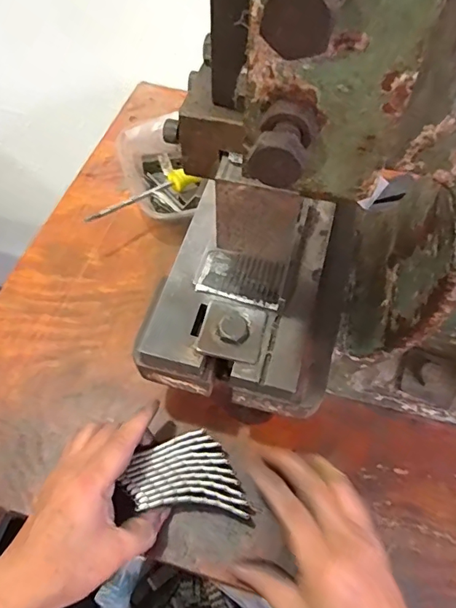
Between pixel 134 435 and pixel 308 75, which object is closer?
pixel 308 75

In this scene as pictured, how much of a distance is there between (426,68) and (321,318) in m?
0.203

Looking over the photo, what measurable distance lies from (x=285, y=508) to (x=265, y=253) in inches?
6.35

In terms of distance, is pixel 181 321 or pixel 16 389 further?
pixel 16 389

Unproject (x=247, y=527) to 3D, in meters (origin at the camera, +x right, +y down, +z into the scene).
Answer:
(0.014, 0.160, 0.339)

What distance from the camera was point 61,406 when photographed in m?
0.381

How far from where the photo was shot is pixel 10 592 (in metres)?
0.271

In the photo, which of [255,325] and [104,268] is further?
[104,268]

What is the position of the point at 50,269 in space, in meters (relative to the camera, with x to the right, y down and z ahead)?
(-0.168, -0.032, 0.448)

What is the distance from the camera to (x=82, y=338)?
1.363 feet

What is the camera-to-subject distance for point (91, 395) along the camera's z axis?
387 millimetres

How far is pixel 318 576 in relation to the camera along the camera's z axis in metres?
0.265

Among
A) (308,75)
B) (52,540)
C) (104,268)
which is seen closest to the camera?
(308,75)

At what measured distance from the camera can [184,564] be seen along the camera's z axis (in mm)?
326

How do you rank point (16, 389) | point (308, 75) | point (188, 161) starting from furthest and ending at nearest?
point (16, 389) > point (188, 161) > point (308, 75)

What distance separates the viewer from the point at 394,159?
0.186m

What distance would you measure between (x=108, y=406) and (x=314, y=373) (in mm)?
169

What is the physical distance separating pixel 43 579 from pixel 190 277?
7.92 inches

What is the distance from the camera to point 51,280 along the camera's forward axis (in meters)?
0.441

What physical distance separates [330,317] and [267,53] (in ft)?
0.720

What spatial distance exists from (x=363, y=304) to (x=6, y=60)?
0.659 metres

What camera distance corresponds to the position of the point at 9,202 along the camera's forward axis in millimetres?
983

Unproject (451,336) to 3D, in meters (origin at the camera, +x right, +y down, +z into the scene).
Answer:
(0.178, 0.026, 0.378)
